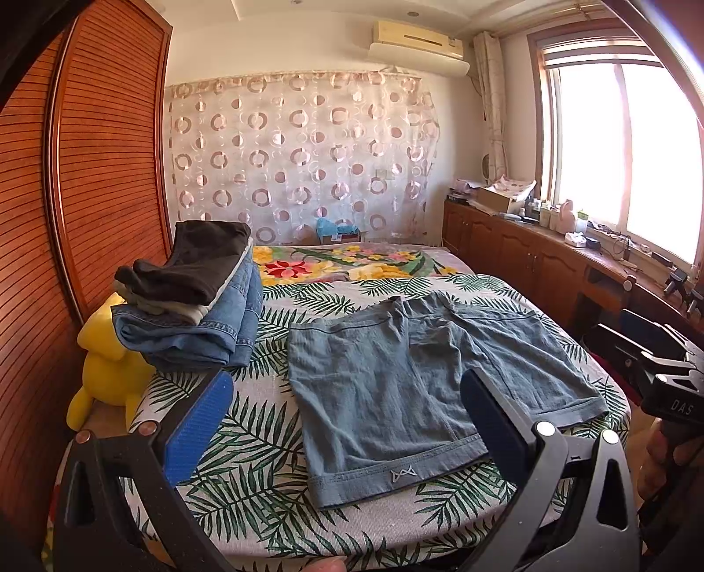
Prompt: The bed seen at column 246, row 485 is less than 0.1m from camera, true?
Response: No.

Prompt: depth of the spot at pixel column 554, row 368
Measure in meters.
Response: 0.310m.

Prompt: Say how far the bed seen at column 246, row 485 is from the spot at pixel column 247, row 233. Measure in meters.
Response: 0.387m.

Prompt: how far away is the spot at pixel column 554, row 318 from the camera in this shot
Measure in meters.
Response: 1.266m.

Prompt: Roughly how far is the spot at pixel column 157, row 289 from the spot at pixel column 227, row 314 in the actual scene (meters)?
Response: 0.095m.

